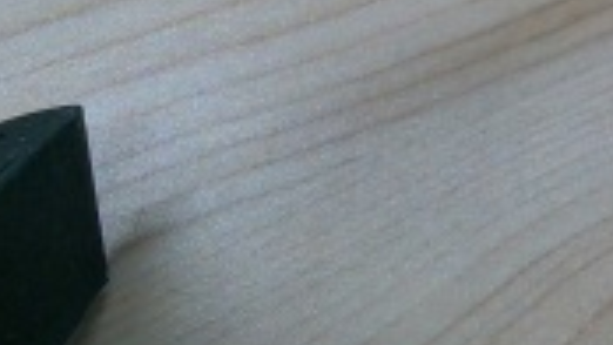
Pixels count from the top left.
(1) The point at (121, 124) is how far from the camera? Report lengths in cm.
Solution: 10.8 cm.
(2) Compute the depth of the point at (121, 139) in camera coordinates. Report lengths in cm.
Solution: 10.8 cm.
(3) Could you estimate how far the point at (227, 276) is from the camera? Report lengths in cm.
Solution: 9.9 cm.
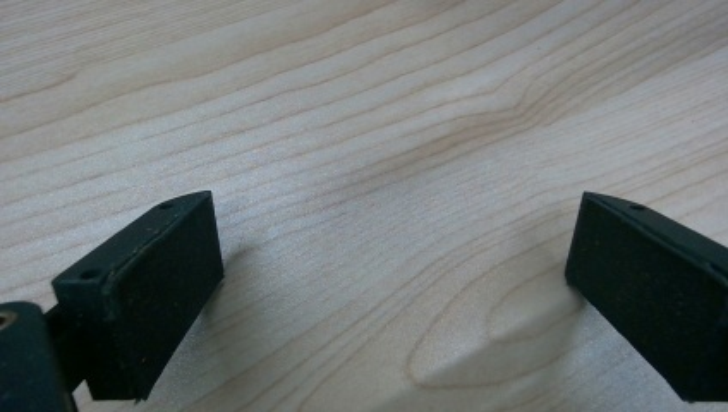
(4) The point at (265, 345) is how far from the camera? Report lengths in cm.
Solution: 8.9 cm.
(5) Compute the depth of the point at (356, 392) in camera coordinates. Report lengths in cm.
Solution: 8.5 cm.
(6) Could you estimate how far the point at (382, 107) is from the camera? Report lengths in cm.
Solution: 11.9 cm.
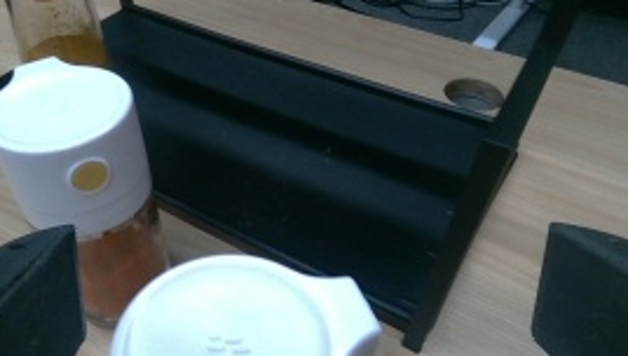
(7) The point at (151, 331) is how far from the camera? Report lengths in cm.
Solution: 12.7 cm.
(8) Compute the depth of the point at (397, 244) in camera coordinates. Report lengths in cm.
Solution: 30.8 cm.
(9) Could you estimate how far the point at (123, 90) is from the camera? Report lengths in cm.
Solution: 20.4 cm.
